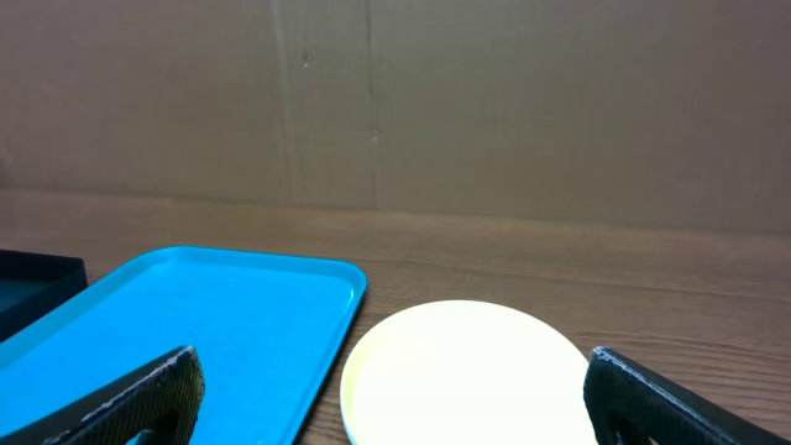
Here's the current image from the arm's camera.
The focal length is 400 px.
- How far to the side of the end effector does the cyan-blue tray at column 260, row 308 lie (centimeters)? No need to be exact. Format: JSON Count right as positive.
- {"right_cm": -14}
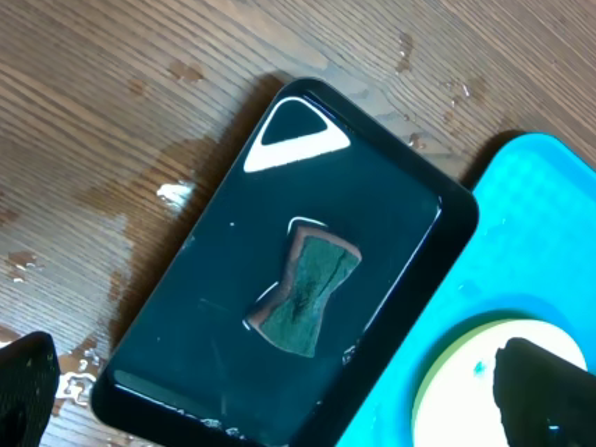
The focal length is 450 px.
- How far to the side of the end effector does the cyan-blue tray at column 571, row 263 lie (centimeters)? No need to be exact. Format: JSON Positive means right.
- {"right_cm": 28}
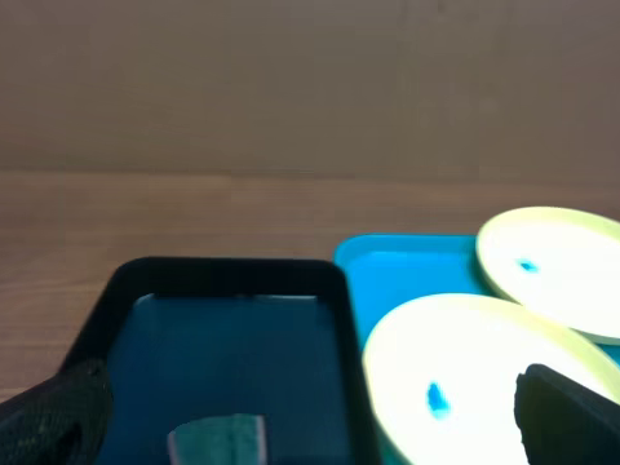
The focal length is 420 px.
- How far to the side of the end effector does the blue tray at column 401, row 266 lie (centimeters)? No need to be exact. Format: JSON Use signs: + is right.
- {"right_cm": 9}
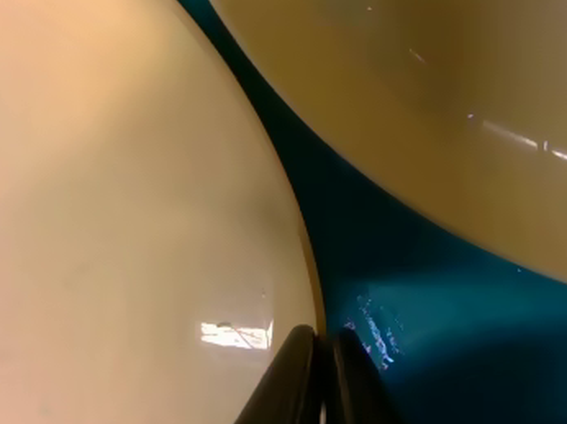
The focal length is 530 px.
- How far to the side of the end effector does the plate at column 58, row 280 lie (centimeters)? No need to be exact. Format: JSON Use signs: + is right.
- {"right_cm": -6}
